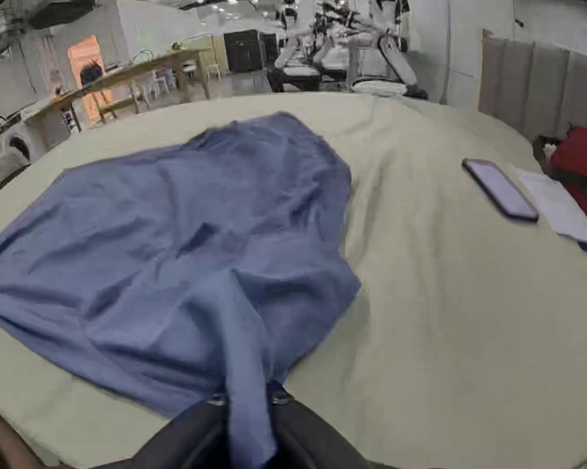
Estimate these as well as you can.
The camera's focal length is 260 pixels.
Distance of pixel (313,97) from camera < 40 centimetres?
no
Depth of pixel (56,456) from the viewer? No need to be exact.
~8 centimetres
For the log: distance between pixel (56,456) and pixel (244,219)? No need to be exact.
~27 centimetres
